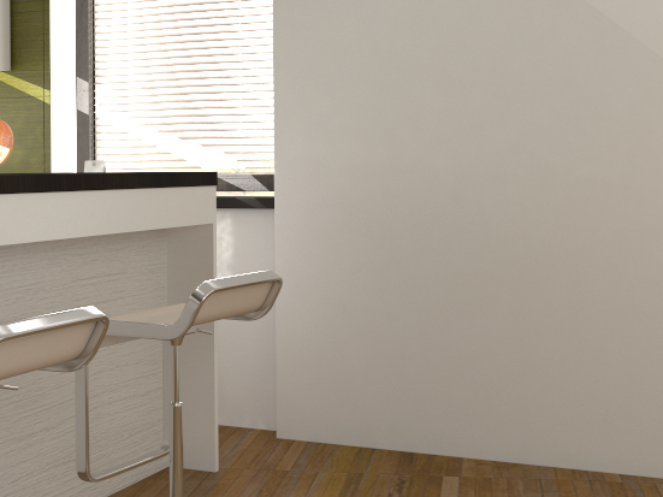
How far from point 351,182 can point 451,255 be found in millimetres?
512

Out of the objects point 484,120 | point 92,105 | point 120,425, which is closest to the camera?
point 120,425

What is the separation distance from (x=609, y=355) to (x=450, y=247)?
72 cm

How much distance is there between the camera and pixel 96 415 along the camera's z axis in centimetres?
374

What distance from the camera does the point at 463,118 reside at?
417 centimetres

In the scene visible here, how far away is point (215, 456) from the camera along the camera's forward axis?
4.10 m

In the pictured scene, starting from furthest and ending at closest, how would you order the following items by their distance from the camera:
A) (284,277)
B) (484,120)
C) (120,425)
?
(284,277), (484,120), (120,425)

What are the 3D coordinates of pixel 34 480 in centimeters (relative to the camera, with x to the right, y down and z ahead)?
(-94, 73, 344)

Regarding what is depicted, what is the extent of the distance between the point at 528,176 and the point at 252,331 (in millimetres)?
1433

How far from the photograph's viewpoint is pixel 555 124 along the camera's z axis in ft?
13.2

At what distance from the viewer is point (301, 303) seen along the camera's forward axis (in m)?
4.50

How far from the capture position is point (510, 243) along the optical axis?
4.13 metres

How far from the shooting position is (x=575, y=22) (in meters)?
3.97

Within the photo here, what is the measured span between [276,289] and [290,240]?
56.6 inches

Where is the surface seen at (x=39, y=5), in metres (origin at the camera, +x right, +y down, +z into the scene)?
(-1.41, -1.17, 5.07)

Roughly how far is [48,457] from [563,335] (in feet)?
6.28

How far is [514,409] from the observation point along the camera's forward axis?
4177mm

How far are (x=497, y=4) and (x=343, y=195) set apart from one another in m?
0.99

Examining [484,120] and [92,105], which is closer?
[484,120]

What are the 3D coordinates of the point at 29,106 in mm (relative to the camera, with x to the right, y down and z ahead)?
(-1465, -688, 5126)

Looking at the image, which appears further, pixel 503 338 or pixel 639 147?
pixel 503 338

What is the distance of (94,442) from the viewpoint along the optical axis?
373cm

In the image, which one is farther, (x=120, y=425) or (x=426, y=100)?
(x=426, y=100)
